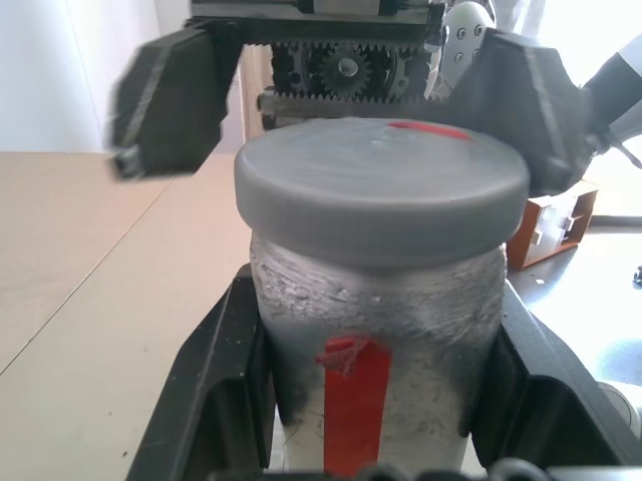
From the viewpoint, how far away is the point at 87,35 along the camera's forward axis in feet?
2.894

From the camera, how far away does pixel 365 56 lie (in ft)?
0.367

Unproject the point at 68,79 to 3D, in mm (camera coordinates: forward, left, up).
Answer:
(842, 544, 351)

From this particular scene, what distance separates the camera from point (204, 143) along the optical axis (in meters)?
0.095

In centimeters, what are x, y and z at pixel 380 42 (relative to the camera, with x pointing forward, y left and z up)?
(10.8, -1.6, 5.5)

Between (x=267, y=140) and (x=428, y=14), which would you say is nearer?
(x=267, y=140)

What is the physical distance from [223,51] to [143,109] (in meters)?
0.048

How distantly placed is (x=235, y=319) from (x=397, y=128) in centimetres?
4.4

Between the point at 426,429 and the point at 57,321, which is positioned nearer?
the point at 426,429

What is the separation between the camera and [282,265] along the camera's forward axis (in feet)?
0.192

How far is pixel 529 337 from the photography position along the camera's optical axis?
0.064 meters

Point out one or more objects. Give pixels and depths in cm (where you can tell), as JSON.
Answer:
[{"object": "jar", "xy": [376, 331], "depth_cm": 5.7}, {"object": "lid", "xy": [381, 191]}]

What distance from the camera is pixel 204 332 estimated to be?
0.218 ft

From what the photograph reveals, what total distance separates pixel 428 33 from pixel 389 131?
5.1 cm

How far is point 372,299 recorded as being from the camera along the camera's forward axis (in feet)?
0.182

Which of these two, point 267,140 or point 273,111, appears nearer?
point 267,140

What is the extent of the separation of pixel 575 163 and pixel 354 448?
0.195 ft

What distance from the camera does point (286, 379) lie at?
6.8cm
